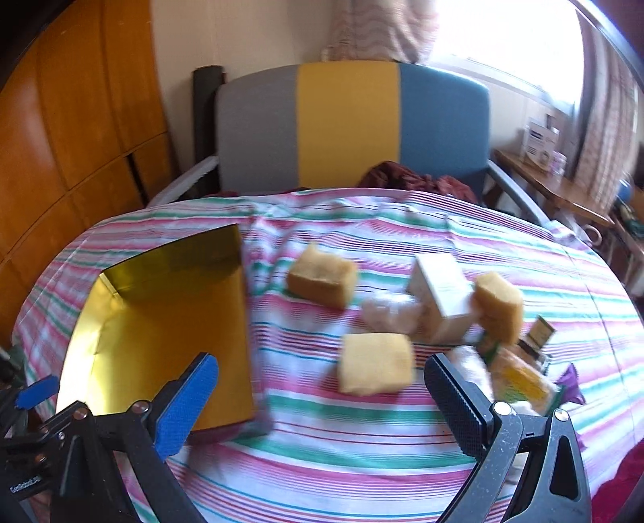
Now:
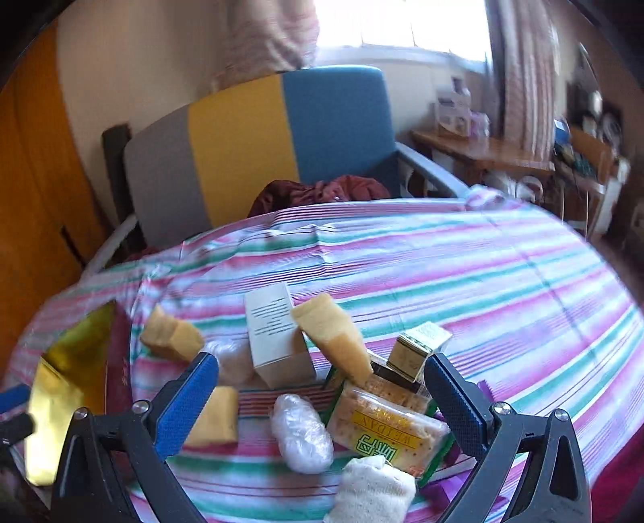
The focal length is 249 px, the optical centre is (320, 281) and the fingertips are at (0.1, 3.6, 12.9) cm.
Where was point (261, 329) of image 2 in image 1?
[442, 287]
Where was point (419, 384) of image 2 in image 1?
[539, 354]
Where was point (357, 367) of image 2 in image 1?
[517, 332]
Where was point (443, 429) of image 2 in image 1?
[556, 387]
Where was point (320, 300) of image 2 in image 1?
[494, 274]
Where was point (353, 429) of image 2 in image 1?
[503, 381]
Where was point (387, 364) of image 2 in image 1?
[525, 336]
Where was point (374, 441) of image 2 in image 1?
[516, 392]
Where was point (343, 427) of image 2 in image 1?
[494, 380]
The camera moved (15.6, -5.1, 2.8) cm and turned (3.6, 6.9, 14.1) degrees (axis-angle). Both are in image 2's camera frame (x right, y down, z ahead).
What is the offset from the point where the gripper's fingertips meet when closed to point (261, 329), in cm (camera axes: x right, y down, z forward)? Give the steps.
Match in image 1: (442, 287)
Lens distortion: too large to triangulate
Estimated depth ≈ 22.8 cm
Right of the camera ≈ -5.7 cm
Down from the camera ≈ 4.5 cm
Offset = (right, down, depth) - fingertips = (-5.7, 4.5, 22.8) - (0.1, 3.6, 12.9) = (-5.8, 0.9, 9.9) cm
Between the fingers? no
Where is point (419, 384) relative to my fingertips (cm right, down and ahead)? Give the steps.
Match in image 1: (539, 354)
Lens distortion: too large to triangulate
Estimated depth ≈ 18.8 cm
Right of the camera ≈ 8.4 cm
Down from the camera ≈ 8.8 cm
Offset = (right, down, depth) - fingertips = (8.4, 8.8, 18.8) - (0.1, 3.6, 12.9) = (8.3, 5.2, 5.9) cm
Between the fingers? no
